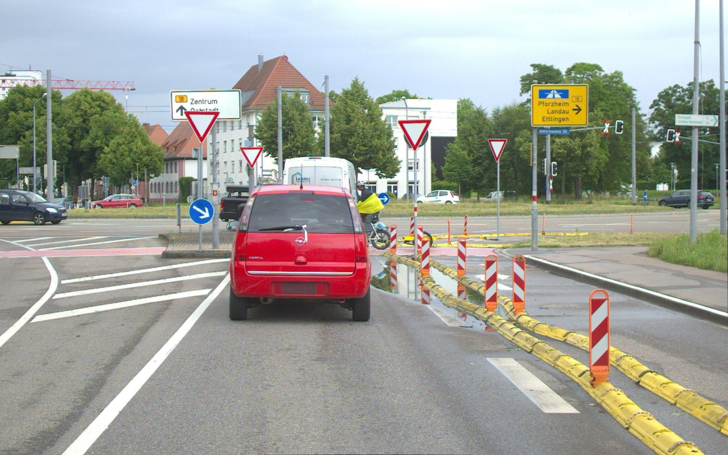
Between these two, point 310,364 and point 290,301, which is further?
point 290,301

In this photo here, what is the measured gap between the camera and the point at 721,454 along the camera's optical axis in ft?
24.9

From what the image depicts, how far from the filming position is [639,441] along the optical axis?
26.1ft

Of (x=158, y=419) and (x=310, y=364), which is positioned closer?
(x=158, y=419)

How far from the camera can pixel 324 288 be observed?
14.9 metres

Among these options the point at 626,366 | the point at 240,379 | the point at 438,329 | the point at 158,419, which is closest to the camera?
the point at 158,419

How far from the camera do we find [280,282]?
14855 millimetres

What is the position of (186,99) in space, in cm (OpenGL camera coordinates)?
(-456, 319, -3385)

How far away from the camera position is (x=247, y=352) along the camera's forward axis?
40.1 ft

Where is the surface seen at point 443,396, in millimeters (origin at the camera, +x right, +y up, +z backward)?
(605, -1276, -9630)

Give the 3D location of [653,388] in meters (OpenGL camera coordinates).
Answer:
(2.23, -1.26, -9.95)

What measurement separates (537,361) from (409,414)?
11.2 feet

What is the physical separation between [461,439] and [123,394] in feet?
9.53

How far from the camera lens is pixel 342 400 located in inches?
370

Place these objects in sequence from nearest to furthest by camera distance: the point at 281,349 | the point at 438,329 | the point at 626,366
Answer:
the point at 626,366
the point at 281,349
the point at 438,329

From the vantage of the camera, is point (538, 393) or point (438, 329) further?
point (438, 329)

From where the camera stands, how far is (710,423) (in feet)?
28.1

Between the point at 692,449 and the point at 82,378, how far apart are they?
17.2 feet

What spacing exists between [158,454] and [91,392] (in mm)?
2484

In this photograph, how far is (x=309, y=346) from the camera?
1265 centimetres

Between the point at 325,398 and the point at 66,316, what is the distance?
729cm

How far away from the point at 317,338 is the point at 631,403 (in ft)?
16.5

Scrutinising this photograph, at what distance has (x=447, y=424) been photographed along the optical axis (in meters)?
8.51
